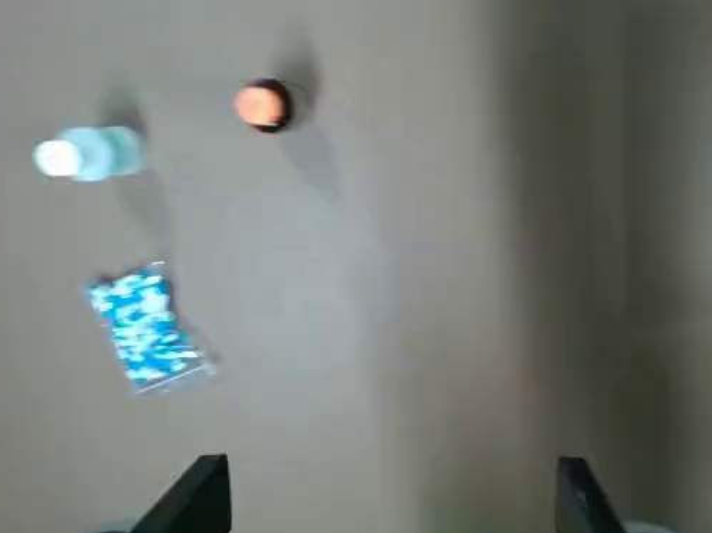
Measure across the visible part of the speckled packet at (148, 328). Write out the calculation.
Real size ≈ 13.1 cm
Edges: (122, 275), (175, 382)
Size in pixels = √((175 − 122)² + (382 − 275)²) = 119 px
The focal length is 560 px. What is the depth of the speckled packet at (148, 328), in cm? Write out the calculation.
Depth = focal length × real size / size in pixels = 560 × 13.1 / 119 = 61.6 cm
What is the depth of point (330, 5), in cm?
52.4
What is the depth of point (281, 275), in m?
0.594
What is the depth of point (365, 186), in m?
0.569
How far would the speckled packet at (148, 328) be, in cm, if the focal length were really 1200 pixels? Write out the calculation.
Depth = focal length × real size / size in pixels = 1200 × 13.1 / 119 = 132.1 cm
